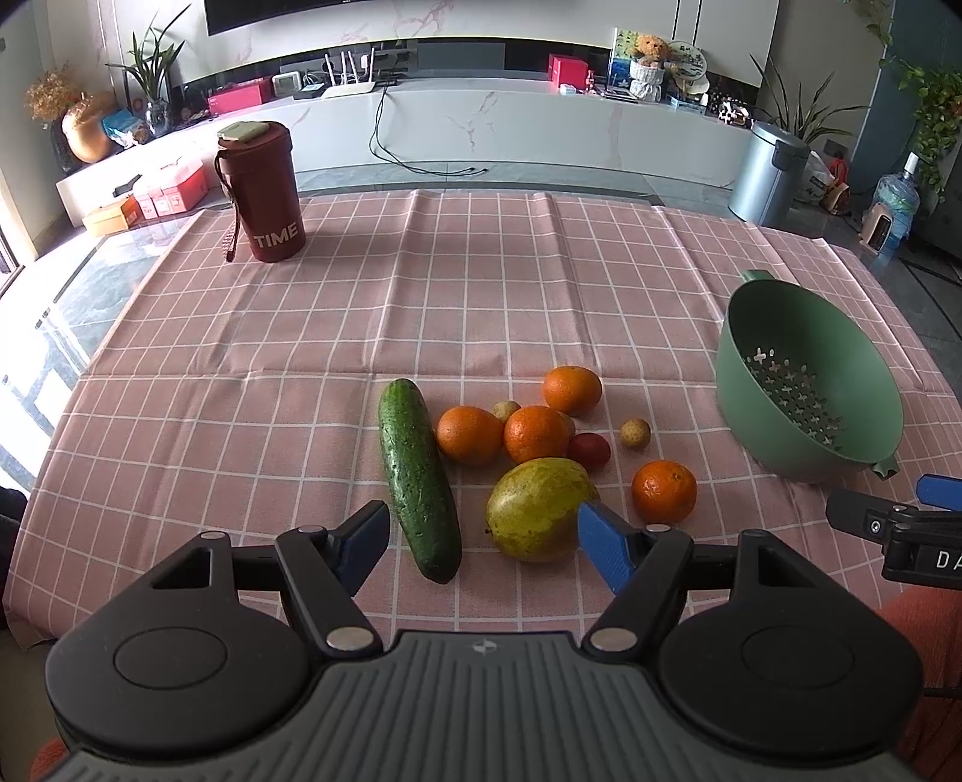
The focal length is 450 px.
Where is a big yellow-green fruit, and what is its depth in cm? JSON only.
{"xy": [539, 509], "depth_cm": 23.8}
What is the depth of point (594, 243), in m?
0.500
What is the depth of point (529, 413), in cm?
28.4
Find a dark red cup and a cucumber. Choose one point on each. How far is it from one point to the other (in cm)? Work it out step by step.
Dark red cup: pixel (260, 191), depth ≈ 39.5 cm
Cucumber: pixel (419, 485), depth ≈ 26.8 cm
Difference in the image plane ≈ 33.7 cm
Depth difference = 39.5 − 26.8 = 12.7 cm
Total distance = √(difference in the image plane² + depth difference²) = √(33.7² + 12.7²) = 36.0 cm
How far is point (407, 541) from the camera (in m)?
0.280
